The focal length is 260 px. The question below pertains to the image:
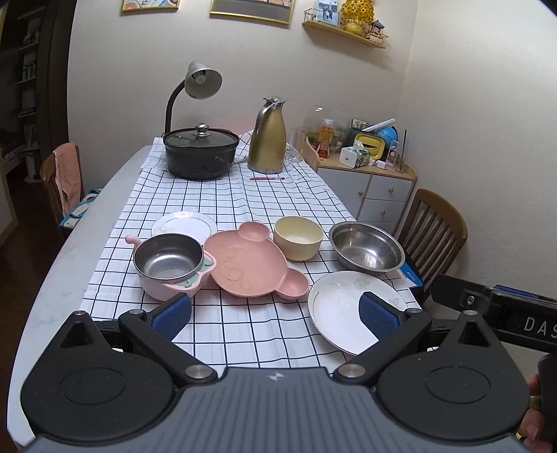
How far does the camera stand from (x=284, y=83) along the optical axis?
3.773ft

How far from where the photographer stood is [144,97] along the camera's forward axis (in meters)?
1.02

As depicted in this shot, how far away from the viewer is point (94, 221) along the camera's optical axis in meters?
0.55

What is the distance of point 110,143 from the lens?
42.87 inches

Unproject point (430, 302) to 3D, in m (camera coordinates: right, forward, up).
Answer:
(0.784, 1.130, -0.360)

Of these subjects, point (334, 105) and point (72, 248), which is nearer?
point (72, 248)

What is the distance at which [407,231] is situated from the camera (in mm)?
1282

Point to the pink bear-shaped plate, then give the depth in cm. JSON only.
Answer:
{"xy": [243, 265], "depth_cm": 52.2}

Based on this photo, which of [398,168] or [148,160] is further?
[398,168]

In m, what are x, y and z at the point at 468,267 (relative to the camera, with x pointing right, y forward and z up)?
(0.845, 0.914, -0.152)

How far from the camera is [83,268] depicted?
418mm

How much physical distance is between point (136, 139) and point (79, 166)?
0.35 meters

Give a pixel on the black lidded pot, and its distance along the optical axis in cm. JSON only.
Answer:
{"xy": [202, 153], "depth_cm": 75.7}

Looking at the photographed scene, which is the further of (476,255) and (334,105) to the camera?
(334,105)

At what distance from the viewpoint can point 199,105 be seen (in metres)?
1.12

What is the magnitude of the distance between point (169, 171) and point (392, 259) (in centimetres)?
75.8

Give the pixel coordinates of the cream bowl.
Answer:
(297,240)

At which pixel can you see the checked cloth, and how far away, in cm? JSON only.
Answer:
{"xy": [226, 202], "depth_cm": 73.1}

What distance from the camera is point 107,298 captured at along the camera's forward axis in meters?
0.38

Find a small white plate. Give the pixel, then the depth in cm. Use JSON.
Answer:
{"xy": [184, 224], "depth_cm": 59.9}

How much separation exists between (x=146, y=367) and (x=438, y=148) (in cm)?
139.6

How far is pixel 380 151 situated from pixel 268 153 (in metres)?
0.69

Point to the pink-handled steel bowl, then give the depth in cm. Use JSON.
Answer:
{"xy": [169, 261], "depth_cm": 44.9}
